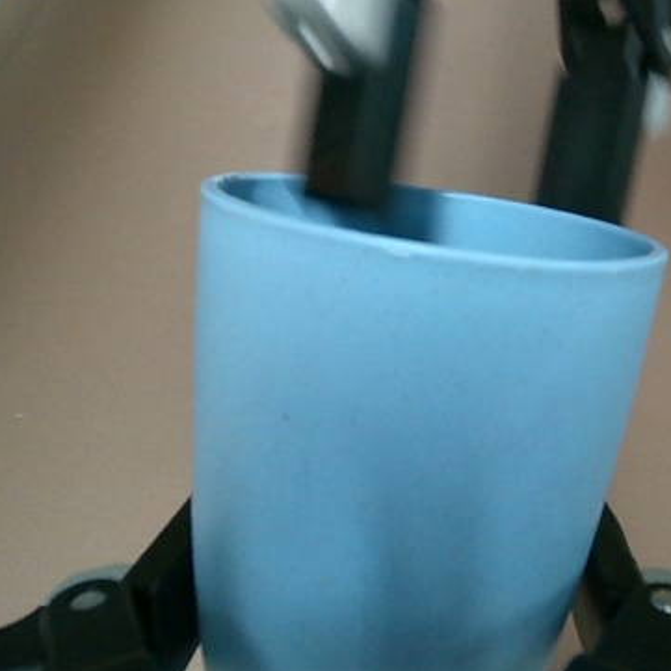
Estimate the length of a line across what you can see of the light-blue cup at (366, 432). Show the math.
Actual span ~ 7.1 cm
Edges: (196, 424), (617, 446)
Apparent span = sqrt((617 - 196)**2 + (446 - 424)**2) = 422 px
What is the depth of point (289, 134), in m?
0.570
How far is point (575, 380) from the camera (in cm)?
10.8
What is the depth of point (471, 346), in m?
0.101
